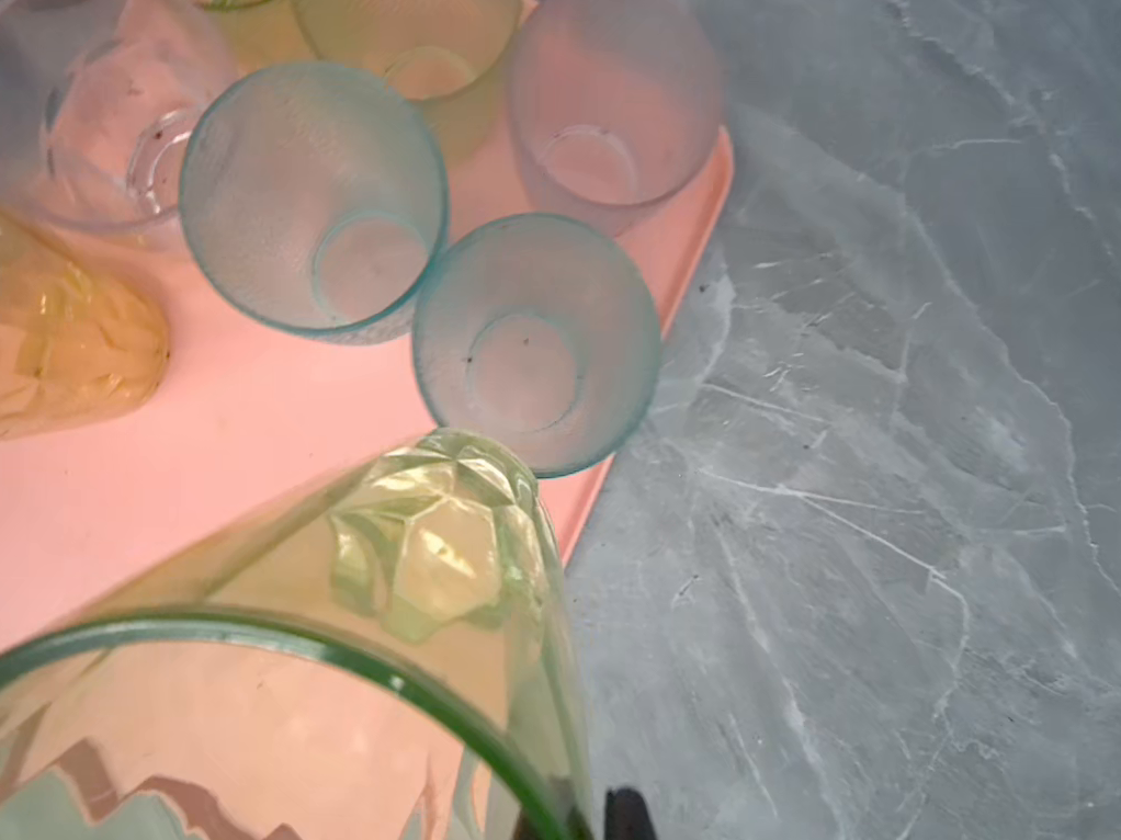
How far is the pale blue tumbler near column 533, row 310 from where the picture was taken? Give it in cm. Leave out the unit. 23.6
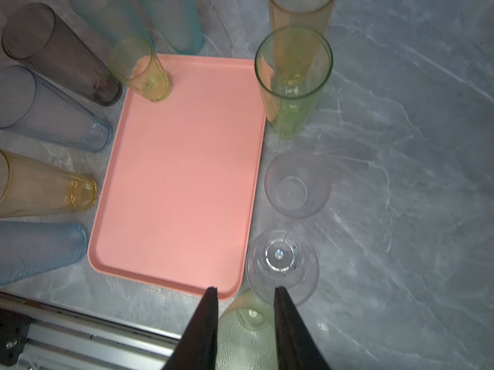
How far is the tray near column 170, row 230 from where the picture was taken? Give it in cm. Leave out the unit. 35.2
